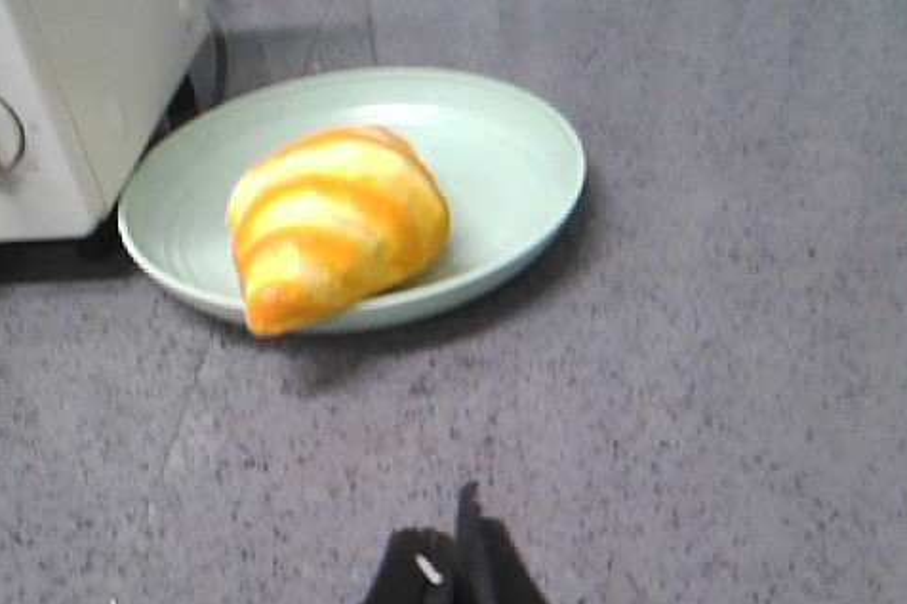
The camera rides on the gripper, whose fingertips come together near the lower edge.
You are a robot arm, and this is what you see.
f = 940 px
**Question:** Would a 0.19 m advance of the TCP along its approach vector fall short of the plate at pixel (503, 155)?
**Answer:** Yes.

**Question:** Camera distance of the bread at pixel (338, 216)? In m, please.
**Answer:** 0.315 m.

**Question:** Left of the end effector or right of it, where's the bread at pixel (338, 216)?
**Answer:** Left.

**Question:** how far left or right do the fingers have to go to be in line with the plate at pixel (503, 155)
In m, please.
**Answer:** Right 0.027 m.

